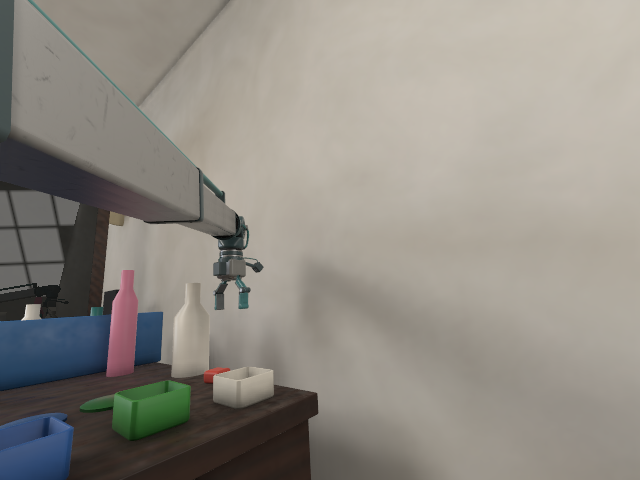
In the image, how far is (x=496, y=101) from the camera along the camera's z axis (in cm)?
64.7

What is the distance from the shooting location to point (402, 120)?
2.591 feet

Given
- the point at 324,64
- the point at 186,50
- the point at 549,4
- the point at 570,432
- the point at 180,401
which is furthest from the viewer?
the point at 186,50

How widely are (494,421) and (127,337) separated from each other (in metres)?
0.999

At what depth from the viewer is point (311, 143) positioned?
1.001m

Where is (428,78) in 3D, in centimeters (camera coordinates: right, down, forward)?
(28.3, -42.1, 75.7)

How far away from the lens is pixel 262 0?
1.311 m

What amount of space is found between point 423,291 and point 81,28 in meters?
2.234

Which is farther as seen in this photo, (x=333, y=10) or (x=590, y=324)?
(x=333, y=10)

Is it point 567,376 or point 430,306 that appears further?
point 430,306

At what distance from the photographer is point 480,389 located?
0.600 metres

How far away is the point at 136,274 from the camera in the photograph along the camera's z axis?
1.861 meters

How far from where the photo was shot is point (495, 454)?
22.47 inches

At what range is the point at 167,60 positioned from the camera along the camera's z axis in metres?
1.852

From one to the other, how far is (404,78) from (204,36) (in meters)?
1.422

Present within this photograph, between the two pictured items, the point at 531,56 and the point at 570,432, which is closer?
the point at 570,432

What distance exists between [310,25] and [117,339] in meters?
1.261

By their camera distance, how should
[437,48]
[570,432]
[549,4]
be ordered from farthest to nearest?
[437,48]
[549,4]
[570,432]

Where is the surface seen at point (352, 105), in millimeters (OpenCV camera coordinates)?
(102, -420, 907)

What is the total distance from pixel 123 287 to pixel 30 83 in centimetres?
95.4

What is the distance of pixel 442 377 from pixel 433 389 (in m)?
0.037

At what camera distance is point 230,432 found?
1.436ft

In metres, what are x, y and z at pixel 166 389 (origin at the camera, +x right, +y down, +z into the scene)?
(-0.284, 0.277, 0.538)
